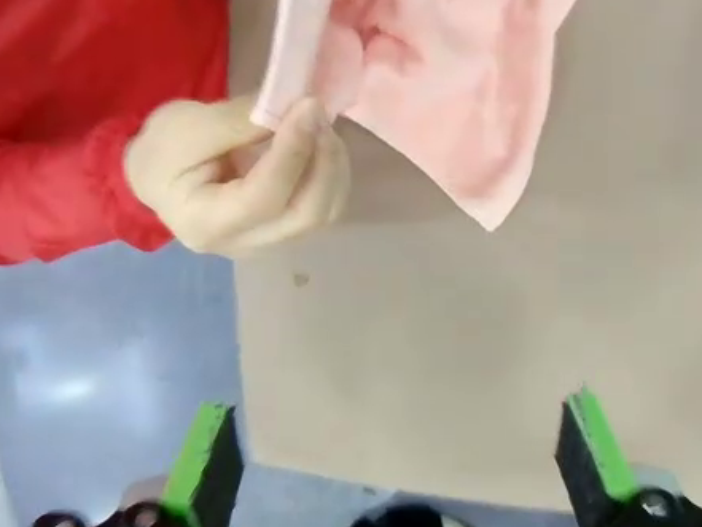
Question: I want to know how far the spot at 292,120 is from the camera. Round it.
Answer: Looks like 28cm.

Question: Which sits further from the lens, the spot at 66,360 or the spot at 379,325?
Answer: The spot at 66,360 is deeper.

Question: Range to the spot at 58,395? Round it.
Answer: I'd say 246cm.

